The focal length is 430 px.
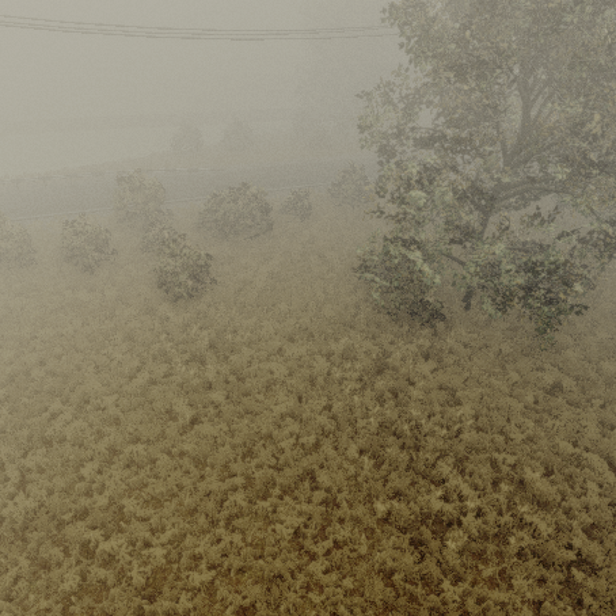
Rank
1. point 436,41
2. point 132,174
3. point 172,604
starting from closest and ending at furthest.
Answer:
1. point 172,604
2. point 436,41
3. point 132,174

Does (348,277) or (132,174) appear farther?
(132,174)

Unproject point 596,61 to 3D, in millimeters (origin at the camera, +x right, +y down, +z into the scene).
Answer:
(8160, -7028, 13312)

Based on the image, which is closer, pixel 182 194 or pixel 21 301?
pixel 21 301

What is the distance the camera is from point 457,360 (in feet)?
57.7

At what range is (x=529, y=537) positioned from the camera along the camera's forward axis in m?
11.1

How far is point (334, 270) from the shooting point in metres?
23.1

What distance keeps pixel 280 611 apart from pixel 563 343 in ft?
48.3

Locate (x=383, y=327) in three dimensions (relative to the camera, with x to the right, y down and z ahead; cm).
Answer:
(311, 84, 1872)

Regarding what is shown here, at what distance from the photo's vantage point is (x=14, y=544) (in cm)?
963

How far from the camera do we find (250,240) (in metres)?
26.4

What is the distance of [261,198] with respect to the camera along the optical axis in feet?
81.7

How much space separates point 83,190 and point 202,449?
28484mm

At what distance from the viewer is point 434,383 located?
15703 mm

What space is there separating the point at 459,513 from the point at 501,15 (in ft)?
46.2

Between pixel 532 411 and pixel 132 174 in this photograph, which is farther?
pixel 132 174

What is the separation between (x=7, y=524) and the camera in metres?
10.4

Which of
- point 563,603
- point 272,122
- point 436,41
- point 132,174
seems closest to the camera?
point 563,603

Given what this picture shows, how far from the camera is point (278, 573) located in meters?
10.1
